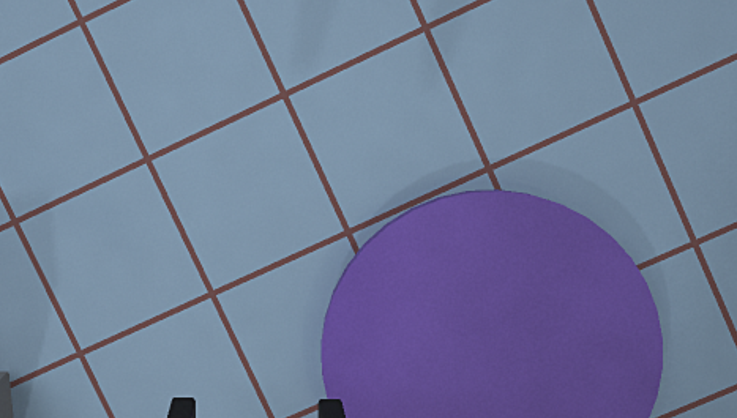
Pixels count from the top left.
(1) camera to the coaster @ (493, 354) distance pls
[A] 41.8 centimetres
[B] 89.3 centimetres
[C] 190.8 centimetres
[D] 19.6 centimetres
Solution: [D] 19.6 centimetres
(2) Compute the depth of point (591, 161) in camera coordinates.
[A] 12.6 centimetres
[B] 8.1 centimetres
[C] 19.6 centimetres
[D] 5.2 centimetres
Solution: [C] 19.6 centimetres
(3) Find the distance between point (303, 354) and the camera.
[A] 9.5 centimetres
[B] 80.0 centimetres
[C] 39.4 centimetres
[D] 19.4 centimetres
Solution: [D] 19.4 centimetres
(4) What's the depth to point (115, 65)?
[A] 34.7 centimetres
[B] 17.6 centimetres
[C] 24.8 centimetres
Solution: [B] 17.6 centimetres
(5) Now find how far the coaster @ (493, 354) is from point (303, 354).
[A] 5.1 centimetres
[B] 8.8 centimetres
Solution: [A] 5.1 centimetres
